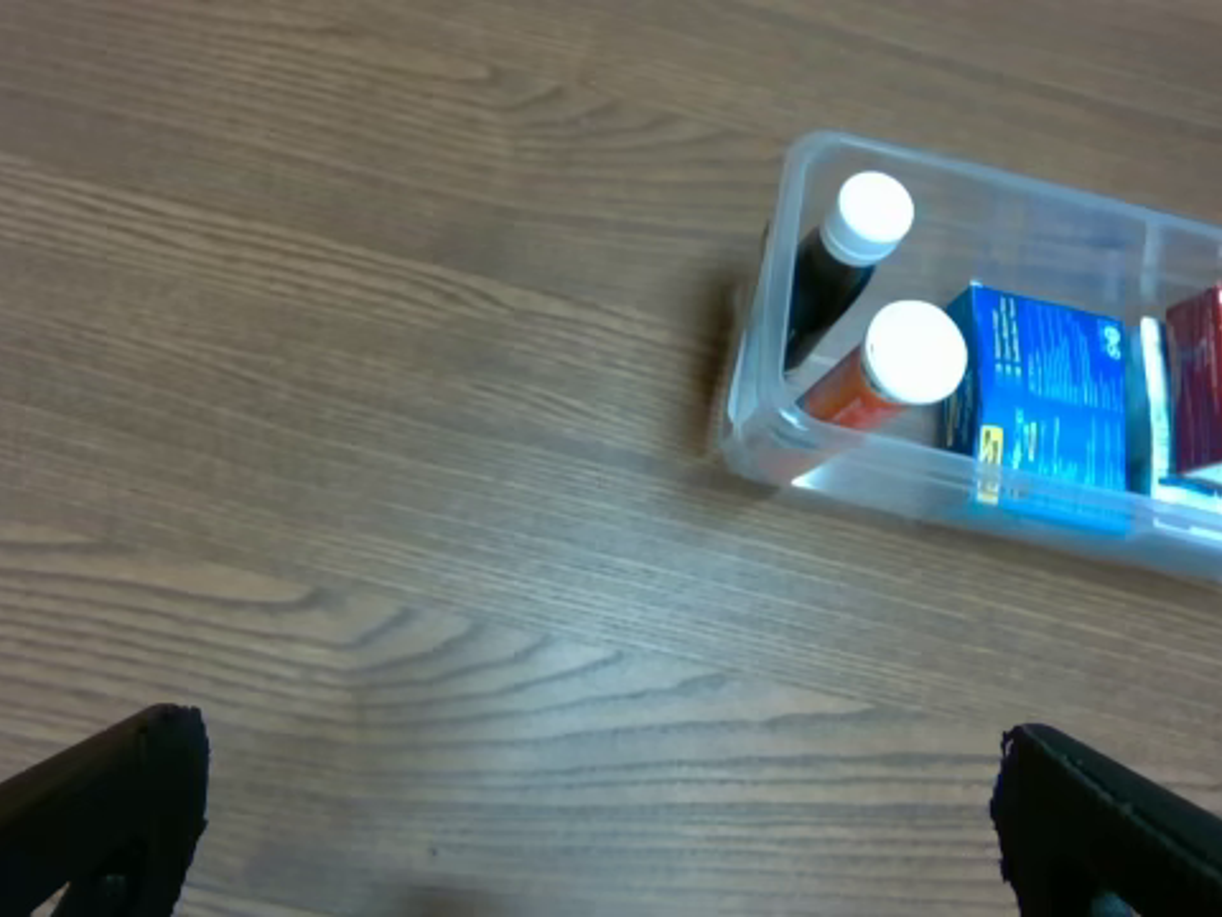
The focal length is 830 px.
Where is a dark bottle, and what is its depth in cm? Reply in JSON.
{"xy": [864, 227], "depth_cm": 30.3}
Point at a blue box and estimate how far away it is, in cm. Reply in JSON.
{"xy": [1034, 416], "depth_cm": 38.2}
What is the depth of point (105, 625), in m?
0.334
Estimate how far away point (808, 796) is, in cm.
35.8
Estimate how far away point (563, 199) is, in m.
0.421
